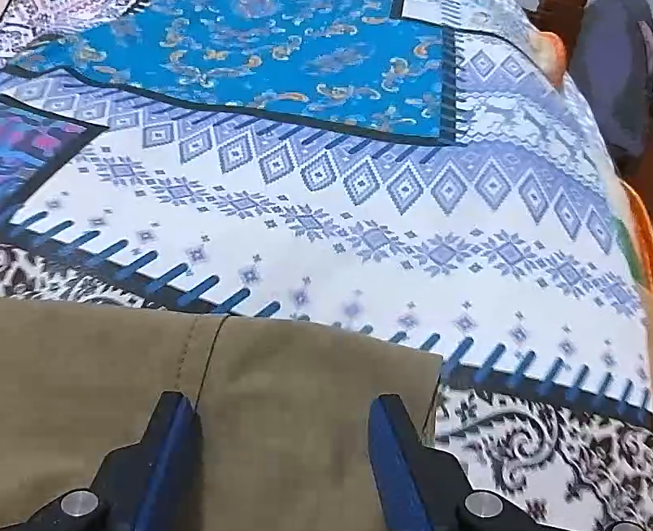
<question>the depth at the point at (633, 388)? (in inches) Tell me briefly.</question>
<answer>Maybe 5.6 inches.</answer>
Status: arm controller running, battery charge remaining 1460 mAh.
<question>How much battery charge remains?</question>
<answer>1460 mAh</answer>
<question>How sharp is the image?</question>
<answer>The image is somewhat soft and grainy, though the main patterns are still clear.</answer>
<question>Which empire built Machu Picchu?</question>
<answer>The Inca Empire</answer>
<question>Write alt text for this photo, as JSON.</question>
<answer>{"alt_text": "Two blue and black gripper fingers over tan fabric, with a patchwork-patterned cloth spread out beyond."}</answer>
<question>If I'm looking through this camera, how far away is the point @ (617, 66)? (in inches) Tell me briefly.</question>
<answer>Close to 40.2 inches.</answer>
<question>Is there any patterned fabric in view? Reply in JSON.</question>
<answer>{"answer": "yes"}</answer>
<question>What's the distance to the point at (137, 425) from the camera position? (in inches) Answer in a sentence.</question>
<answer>That's 4.0 inches.</answer>
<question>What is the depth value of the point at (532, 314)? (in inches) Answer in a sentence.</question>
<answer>It's 6.1 inches away.</answer>
